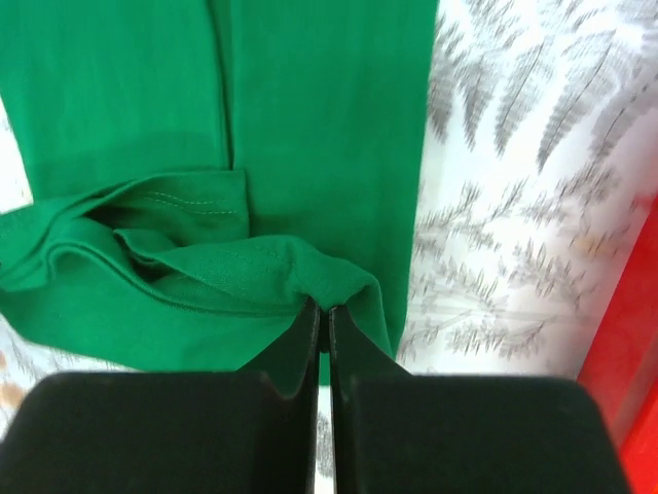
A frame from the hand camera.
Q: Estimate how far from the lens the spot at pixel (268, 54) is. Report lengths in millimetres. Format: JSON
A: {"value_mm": 176}
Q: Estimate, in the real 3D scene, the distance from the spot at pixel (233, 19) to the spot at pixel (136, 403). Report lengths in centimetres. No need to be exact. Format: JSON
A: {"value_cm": 18}
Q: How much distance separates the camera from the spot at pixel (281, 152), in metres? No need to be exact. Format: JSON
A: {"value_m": 0.19}
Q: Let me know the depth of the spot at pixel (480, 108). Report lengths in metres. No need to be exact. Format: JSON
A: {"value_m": 0.17}
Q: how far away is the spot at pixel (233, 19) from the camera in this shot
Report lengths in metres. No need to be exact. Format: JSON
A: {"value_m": 0.17}
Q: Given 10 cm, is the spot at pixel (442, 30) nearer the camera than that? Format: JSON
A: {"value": false}
